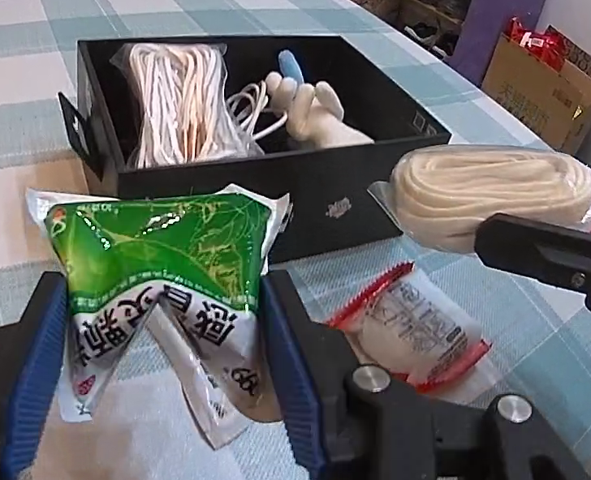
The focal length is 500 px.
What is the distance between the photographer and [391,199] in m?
0.182

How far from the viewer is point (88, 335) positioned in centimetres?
10.4

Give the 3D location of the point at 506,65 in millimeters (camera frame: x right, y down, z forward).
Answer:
(612, -443, 1242)

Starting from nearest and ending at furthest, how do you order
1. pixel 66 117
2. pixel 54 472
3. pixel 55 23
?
pixel 54 472 → pixel 66 117 → pixel 55 23

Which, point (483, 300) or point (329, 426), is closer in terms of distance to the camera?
point (329, 426)

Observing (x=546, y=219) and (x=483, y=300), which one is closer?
(x=546, y=219)

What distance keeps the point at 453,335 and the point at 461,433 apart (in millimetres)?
151

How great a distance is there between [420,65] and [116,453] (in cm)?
47.9

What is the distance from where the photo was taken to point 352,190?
0.247 m

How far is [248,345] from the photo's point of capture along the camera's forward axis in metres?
0.113

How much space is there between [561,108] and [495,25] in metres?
0.326

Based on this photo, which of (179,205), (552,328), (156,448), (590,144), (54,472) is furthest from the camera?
(590,144)

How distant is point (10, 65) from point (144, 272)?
324 millimetres

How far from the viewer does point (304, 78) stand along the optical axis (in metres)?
0.325

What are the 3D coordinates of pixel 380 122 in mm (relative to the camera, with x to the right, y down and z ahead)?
(54, -70, 299)

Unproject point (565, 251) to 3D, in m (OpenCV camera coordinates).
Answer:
(0.090, 0.007, 0.147)

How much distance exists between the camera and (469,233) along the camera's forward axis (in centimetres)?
16.5

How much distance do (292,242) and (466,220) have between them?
0.355 ft

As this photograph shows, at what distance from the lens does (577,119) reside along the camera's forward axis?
1.122 meters

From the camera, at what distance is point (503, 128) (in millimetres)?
455

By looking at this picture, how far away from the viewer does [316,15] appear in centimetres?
55.0

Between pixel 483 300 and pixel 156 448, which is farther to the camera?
pixel 483 300

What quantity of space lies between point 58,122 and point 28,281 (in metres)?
0.137
